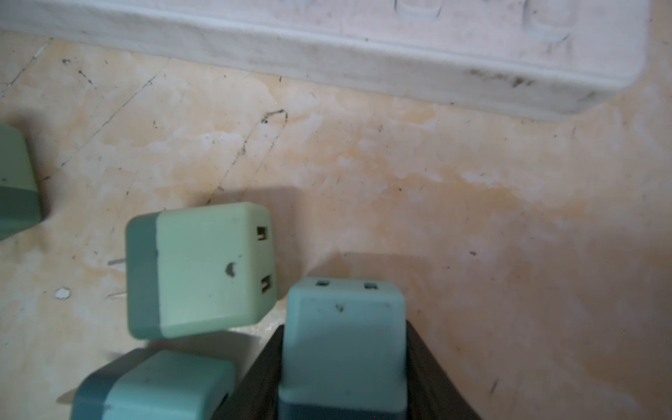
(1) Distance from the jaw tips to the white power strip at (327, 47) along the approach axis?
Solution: 3.7 cm
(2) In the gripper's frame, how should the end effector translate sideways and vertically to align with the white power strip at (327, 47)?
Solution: 0.3 cm to the left, 9.7 cm up
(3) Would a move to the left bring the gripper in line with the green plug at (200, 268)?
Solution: Yes
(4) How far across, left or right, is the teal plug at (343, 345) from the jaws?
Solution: 0.2 cm to the right
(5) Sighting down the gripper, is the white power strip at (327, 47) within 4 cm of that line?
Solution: No
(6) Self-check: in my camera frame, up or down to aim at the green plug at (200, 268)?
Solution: Up
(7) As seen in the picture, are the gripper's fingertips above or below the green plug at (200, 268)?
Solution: Below
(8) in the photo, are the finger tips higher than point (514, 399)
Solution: Yes
